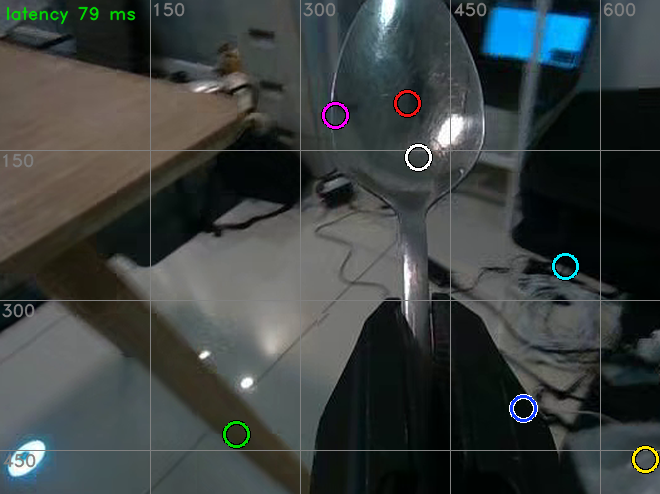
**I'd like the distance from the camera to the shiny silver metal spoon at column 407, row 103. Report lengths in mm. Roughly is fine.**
~126 mm

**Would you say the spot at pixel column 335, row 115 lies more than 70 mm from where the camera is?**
Yes

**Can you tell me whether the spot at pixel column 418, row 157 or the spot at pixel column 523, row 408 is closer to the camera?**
The spot at pixel column 523, row 408

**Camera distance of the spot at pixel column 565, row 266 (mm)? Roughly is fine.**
~1112 mm

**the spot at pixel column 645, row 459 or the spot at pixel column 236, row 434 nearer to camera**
The spot at pixel column 236, row 434

